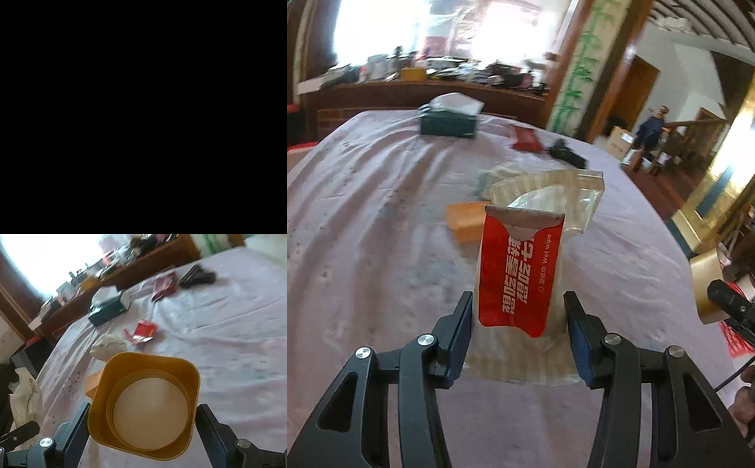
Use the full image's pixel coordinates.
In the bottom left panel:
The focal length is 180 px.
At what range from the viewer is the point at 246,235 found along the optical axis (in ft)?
9.114

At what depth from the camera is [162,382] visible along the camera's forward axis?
0.122m

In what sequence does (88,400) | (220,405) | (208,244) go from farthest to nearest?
(208,244)
(88,400)
(220,405)

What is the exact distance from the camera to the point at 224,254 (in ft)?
1.798

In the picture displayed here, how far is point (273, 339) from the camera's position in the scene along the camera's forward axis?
219 mm

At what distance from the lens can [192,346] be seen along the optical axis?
1.024 ft

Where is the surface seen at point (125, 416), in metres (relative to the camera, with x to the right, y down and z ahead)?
(-0.012, 0.043, 0.115)

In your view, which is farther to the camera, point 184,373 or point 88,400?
point 88,400

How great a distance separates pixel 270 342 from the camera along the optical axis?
0.725ft

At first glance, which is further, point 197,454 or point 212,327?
point 212,327

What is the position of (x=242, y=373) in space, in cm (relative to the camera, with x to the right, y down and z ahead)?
(13.1, 2.9, 21.8)

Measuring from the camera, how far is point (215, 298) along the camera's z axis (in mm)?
381

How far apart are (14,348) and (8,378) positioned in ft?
1.315

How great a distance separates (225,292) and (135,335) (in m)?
0.238

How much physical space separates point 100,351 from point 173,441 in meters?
0.254

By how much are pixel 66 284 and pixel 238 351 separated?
43.51 inches

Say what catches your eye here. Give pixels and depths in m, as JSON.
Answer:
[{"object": "crumpled white tissue", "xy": [109, 344], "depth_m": 0.324}, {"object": "small yellow bin", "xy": [147, 405], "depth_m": 0.114}]

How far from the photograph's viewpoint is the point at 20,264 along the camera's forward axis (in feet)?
4.057
